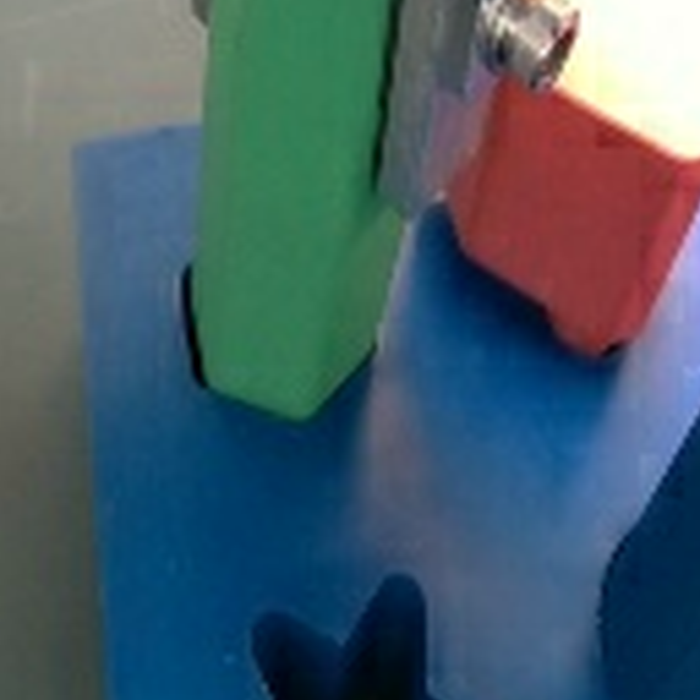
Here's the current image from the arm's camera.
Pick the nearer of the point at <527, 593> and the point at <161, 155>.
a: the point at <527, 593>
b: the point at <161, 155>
a
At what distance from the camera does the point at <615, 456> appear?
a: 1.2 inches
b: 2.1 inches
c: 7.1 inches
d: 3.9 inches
c
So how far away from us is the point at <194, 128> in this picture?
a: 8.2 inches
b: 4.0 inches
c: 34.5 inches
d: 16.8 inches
a
